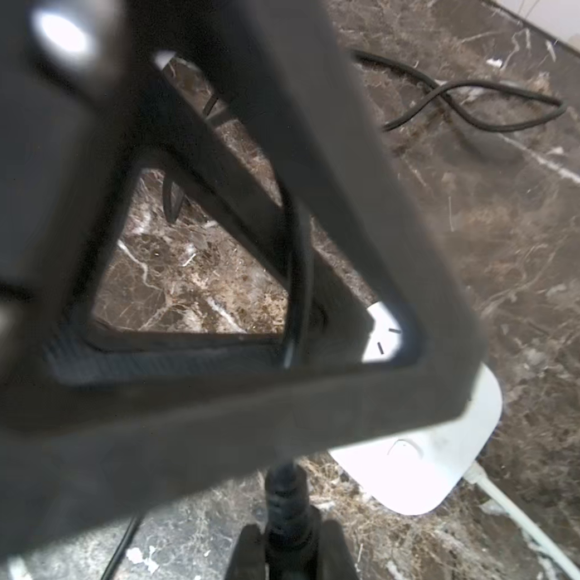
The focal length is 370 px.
Question: After going 0.08 meters forward, am I still short of the white socket block at (423,457)?
A) No
B) Yes
Answer: B) Yes

Question: How far must I translate sideways so my jaws align with the white socket block at (423,457)?
A) left by 0.073 meters
B) right by 0.073 meters
Answer: B) right by 0.073 meters

Question: How distant is the black plug at (286,579) from the gripper fingertips, in metres?
Answer: 0.015 meters.

